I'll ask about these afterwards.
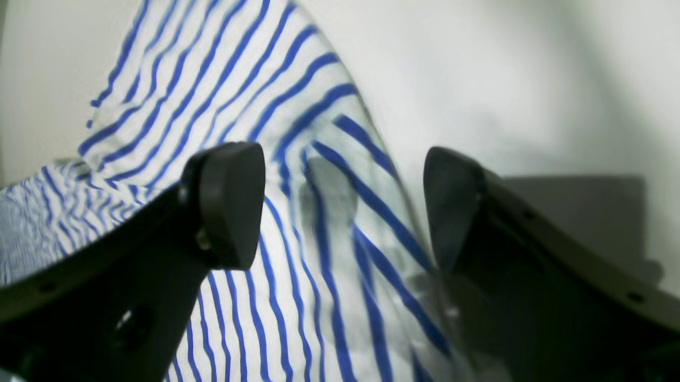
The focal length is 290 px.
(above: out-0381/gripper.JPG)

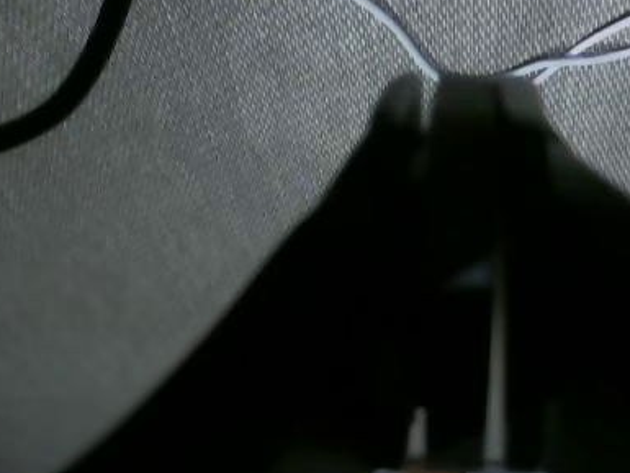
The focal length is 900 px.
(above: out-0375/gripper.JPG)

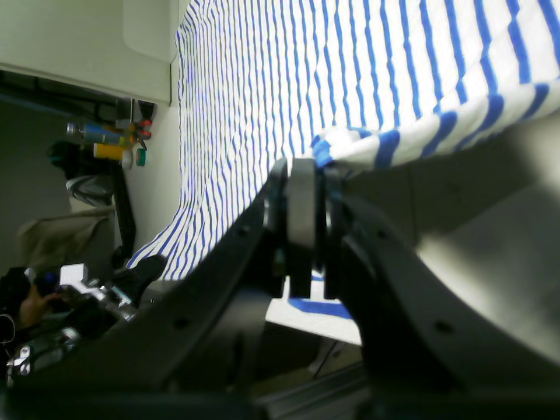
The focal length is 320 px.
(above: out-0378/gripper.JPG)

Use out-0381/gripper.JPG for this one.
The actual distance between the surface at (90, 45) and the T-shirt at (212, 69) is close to 16.1 centimeters.
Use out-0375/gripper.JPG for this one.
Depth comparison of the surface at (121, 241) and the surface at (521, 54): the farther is the surface at (121, 241).
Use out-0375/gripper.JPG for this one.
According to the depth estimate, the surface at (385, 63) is 78.9 centimeters from the camera.
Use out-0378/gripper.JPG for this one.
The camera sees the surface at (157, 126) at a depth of 90.3 centimeters.
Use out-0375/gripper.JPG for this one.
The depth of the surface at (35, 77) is 86.5 centimeters.
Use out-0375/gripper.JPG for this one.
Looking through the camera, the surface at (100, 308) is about 119.3 centimeters away.
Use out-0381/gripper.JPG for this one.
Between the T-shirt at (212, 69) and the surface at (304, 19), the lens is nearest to the surface at (304, 19).
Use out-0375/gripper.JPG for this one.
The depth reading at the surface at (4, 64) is 85.9 centimeters.
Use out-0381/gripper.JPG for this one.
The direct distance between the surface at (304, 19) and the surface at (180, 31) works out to 10.3 centimeters.
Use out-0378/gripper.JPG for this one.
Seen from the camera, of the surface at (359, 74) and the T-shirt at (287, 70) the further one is the T-shirt at (287, 70).
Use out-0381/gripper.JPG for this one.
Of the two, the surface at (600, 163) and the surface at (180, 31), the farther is the surface at (180, 31).
